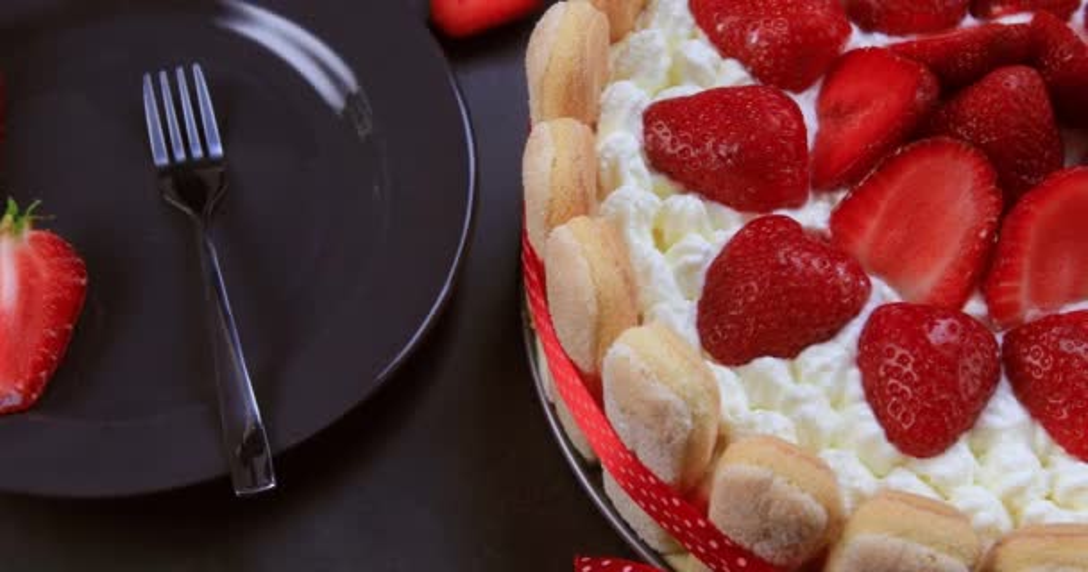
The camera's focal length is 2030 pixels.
What's the distance to the fork tines from the camera position, in m?
The picture puts the fork tines at a depth of 0.647 meters.
open gripper how much for the fork tines, in m?
The fork tines are roughly 0.022 meters across.
How wide is the ladyfinger biscuit at (663, 403), for grasping purposes, in m?
The estimated width of the ladyfinger biscuit at (663, 403) is 0.028 meters.
To grasp the fresh strawberry at (732, 145), what opening width is needed, in m?
Side to side, the width of the fresh strawberry at (732, 145) is about 0.032 meters.
Is the fork handle or is the ladyfinger biscuit at (663, 403) the farther one from the camera?
Of the fork handle and the ladyfinger biscuit at (663, 403), the one sitting further away is the fork handle.
If you measured from the camera, would the fresh strawberry at (732, 145) or the silver fork be closer?
Of the fresh strawberry at (732, 145) and the silver fork, the lower depth value goes to the fresh strawberry.
will need to grip the halved strawberry at (777, 294), how wide is it
Measure in m.
The estimated width of the halved strawberry at (777, 294) is 0.036 meters.
Longest dimension, the fork handle vs the silver fork: which is greater?
When the fork handle is compared to the silver fork, the one with the greater longest dimension is the silver fork.
